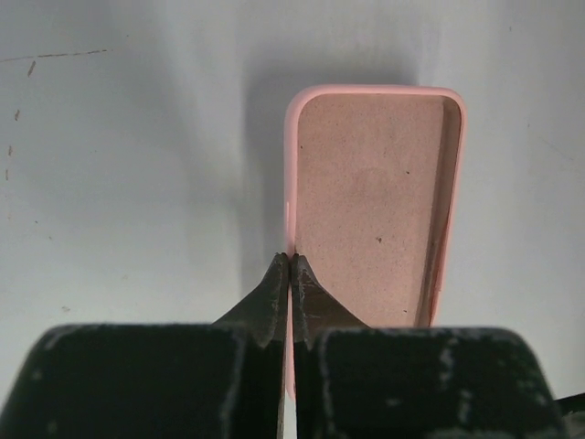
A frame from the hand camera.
Measured from the camera, point <78, 15> is 12.6 cm away.
The camera depth at point <78, 242> is 16.6 cm.
The camera sees point <423, 244> at a depth of 15.8 cm.
